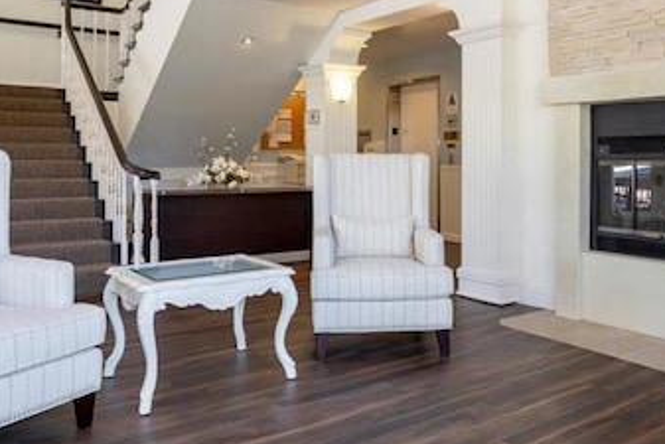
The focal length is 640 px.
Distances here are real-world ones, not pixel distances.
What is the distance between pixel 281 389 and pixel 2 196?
1.56 meters

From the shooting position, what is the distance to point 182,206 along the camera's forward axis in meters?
5.99

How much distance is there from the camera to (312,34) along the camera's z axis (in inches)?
253

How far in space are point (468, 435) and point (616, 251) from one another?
7.32 feet

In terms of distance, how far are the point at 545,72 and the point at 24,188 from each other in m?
4.56

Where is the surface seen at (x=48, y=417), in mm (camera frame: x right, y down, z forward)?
(-1199, 822, 2890)

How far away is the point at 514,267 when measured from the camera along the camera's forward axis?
4832mm

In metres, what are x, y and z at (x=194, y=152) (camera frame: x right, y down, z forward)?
(-1.65, -0.85, 7.87)

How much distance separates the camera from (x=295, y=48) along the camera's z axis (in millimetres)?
6544

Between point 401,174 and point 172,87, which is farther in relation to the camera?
point 172,87

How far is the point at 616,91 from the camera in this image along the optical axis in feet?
12.8

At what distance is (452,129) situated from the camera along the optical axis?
326 inches

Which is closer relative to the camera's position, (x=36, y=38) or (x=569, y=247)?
(x=569, y=247)

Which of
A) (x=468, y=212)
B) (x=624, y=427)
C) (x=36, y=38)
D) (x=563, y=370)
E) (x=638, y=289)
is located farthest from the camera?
(x=36, y=38)

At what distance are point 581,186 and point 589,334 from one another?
1.00 meters

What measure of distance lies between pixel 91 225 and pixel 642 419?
4564 millimetres

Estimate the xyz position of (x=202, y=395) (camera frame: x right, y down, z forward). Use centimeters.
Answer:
(-60, 80, 310)

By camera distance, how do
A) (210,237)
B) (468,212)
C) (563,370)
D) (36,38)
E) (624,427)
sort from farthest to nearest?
(36,38) → (210,237) → (468,212) → (563,370) → (624,427)

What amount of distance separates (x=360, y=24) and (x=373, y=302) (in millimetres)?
3439

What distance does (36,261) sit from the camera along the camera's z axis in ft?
9.35

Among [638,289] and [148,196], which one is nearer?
[638,289]

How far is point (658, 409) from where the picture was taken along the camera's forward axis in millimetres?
2828

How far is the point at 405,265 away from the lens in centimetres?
367
